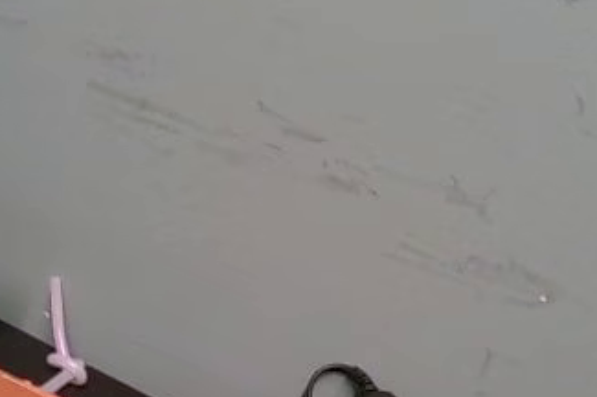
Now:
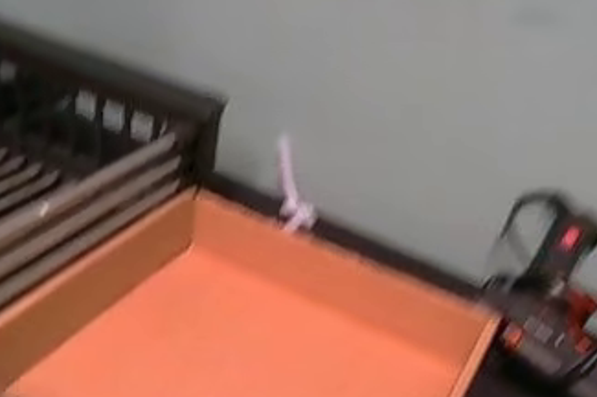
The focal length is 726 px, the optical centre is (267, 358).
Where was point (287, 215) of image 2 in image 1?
[55, 367]
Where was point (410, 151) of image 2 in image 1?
[200, 310]
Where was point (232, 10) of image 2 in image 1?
[4, 130]
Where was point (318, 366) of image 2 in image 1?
out of view
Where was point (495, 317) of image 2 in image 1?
out of view
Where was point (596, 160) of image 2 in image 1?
[396, 340]
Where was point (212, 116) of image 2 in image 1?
out of view
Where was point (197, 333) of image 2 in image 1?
out of view
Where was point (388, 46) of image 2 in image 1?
[182, 195]
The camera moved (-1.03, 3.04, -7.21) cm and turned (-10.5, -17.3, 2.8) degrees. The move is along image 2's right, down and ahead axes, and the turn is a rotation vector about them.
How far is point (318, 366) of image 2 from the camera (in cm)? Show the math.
Same point in image 1: out of view, so can't triangulate
Depth ~ 39.8 cm
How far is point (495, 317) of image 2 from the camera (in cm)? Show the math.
Same point in image 1: out of view, so can't triangulate
Depth ~ 39.5 cm
